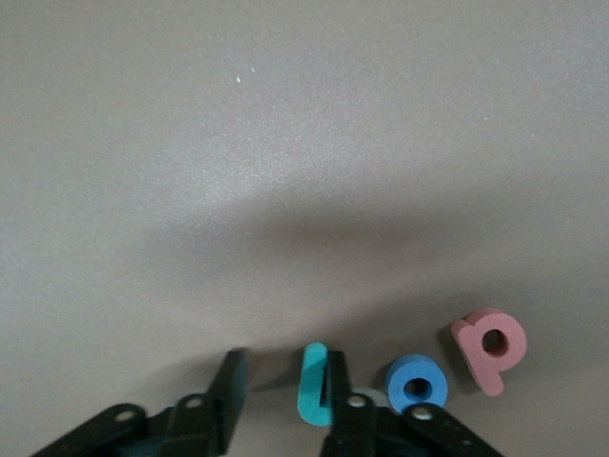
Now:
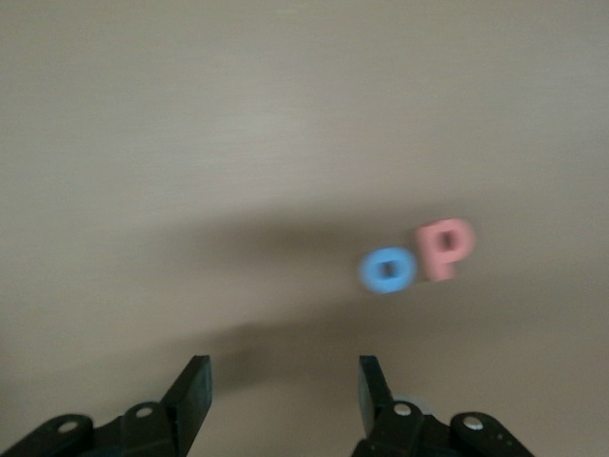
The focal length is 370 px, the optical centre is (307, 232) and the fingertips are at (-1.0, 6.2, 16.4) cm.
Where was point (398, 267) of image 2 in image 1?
[429, 384]
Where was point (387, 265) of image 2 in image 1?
[417, 382]
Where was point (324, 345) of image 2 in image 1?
out of view
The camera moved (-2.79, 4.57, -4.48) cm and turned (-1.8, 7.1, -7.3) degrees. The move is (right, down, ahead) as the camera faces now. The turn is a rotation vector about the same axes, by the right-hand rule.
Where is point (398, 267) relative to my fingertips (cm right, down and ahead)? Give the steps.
Same point in image 1: (429, 384)
Lens distortion: small
Without the rotation = (429, 384) rotated by (1.8, -7.1, 7.3) degrees = (360, 377)
Shift in y = 377 - 267 = 110 px
Pixels from centre = 377 - 232 = 145 px
Depth = (focal length * move down - pixels from centre * move ahead) / shift = (370 * 4.57 - 145 * (-4.48)) / 110 = (1690.9 - (-649.6)) / 110 = 2340.5 / 110 = 21.3 cm
Right of the camera = (x - centre x) * depth / focal length = (398 - 307) * 21.3 / 370 = 5.2 cm
Down from the camera = (y - centre y) * depth / focal length = (267 - 232) * 21.3 / 370 = 2.0 cm
From the fingertips = (right, down, depth) - fingertips = (5.2, 2.0, 21.3) - (-1.0, 6.2, 16.4) = (6.2, -4.2, 4.9) cm
Would the fingertips close on that exact spot? no
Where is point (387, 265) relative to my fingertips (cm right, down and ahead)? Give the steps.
Same point in image 1: (417, 382)
Lens distortion: small
Without the rotation = (417, 382) rotated by (1.8, -7.1, 7.3) degrees = (349, 374)
Shift in y = 374 - 265 = 109 px
Pixels from centre = 374 - 232 = 142 px
Depth = (focal length * move down - pixels from centre * move ahead) / shift = (370 * 4.57 - 142 * (-4.48)) / 109 = (1690.9 - (-636.16)) / 109 = 2327.06 / 109 = 21.3 cm
Right of the camera = (x - centre x) * depth / focal length = (387 - 307) * 21.3 / 370 = 4.6 cm
Down from the camera = (y - centre y) * depth / focal length = (265 - 232) * 21.3 / 370 = 1.9 cm
From the fingertips = (right, down, depth) - fingertips = (4.6, 1.9, 21.3) - (-1.0, 6.2, 16.4) = (5.6, -4.3, 4.9) cm
Would the fingertips close on that exact spot? no
